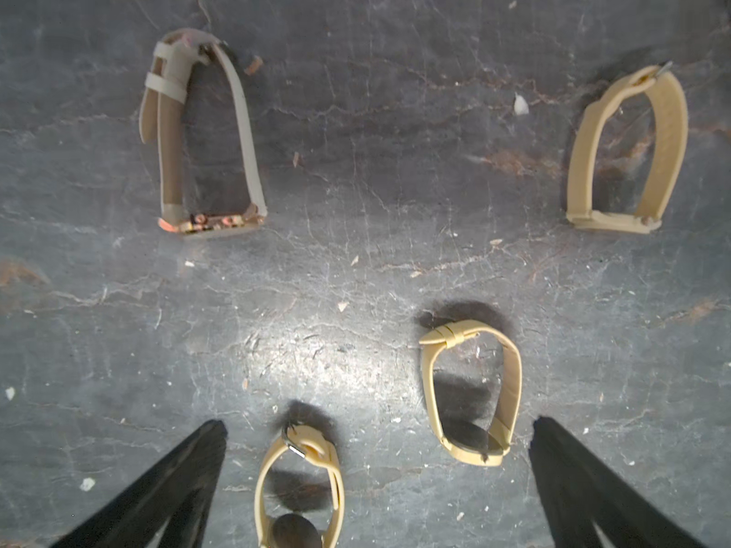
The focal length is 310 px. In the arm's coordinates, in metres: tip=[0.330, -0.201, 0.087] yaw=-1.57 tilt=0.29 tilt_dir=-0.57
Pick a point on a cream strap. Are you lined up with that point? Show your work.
Cream strap: at (654, 82)
Going straight down, the gripper lands at: (354, 331)
Error right in the image ≈ 0.139 m
Error up in the image ≈ 0.116 m
Image right, in the arm's axes = (cos(yaw), sin(yaw)) = (cos(-1.57), sin(-1.57)) = (0.001, -1.000)
Image up, in the arm's axes = (-sin(yaw), cos(yaw)) = (1.000, 0.001)
Move = error right · image right + error up · image up = 0.139 · (0.001, -1.000) + 0.116 · (1.000, 0.001) = (0.116, -0.139) m
Goal = tip + move = (0.330, -0.201) + (0.116, -0.139) = (0.446, -0.340) m
Length of the move = √(0.116² + (-0.139)²) = 0.181 m
Lined up (within 0.02 m)? 0.181 ≥ 0.02, so no
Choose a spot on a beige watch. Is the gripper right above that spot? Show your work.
Beige watch: at (480, 448)
Going straight down, the gripper lands at: (354, 331)
Error right in the image ≈ 0.066 m
Error up in the image ≈ -0.058 m
Image right, in the arm's axes = (cos(yaw), sin(yaw)) = (cos(-1.57), sin(-1.57)) = (0.001, -1.000)
Image up, in the arm's axes = (-sin(yaw), cos(yaw)) = (1.000, 0.001)
Move = error right · image right + error up · image up = 0.066 · (0.001, -1.000) + (-0.058) · (1.000, 0.001) = (-0.058, -0.066) m
Goal = tip + move = (0.330, -0.201) + (-0.058, -0.066) = (0.272, -0.267) m
Length of the move = √((-0.058)² + (-0.066)²) = 0.088 m
Lined up (within 0.02 m)? 0.088 ≥ 0.02, so no
